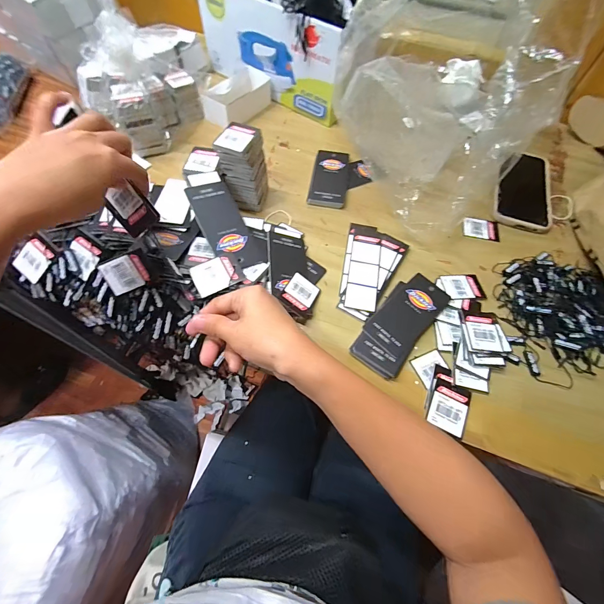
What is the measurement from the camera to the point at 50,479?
0.589m

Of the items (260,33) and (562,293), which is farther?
(260,33)

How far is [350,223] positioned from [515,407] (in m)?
0.286

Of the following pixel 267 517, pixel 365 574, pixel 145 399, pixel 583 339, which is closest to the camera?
pixel 365 574

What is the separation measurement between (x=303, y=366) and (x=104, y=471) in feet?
2.337

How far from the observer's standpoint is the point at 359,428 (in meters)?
0.236

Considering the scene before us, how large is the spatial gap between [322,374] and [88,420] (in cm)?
90.7

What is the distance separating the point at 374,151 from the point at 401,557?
57.2 centimetres

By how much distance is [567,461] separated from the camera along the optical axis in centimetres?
30.4

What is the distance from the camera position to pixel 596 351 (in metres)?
0.356

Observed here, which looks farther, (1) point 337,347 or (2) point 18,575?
(2) point 18,575

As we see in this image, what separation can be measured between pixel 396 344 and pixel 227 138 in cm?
30.2

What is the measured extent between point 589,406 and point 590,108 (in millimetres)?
535

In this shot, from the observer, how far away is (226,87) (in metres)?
0.530

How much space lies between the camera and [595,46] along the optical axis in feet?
1.599

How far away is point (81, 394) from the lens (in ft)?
3.735

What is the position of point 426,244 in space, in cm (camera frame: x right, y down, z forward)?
(16.5, -7.6, 42.0)

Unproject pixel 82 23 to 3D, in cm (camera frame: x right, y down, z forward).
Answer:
(-33.9, -43.0, 48.8)

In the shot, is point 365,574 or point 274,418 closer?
point 365,574

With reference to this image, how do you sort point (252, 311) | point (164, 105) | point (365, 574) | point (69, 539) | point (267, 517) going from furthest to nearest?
point (69, 539) → point (164, 105) → point (267, 517) → point (365, 574) → point (252, 311)

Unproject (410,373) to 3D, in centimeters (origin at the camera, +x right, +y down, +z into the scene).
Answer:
(11.6, 7.7, 33.8)

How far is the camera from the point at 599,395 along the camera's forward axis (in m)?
0.335

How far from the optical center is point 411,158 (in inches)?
19.72
